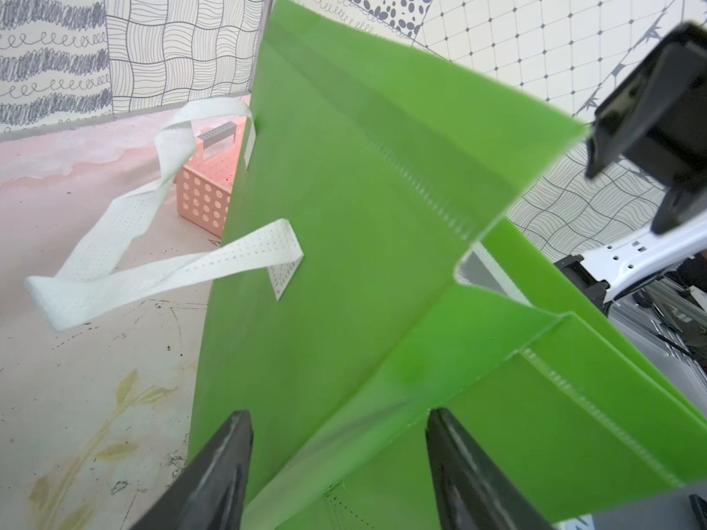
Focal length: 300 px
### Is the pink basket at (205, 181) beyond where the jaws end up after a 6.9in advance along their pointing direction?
Yes.

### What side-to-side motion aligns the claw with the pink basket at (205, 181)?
Something like 6in to the left.

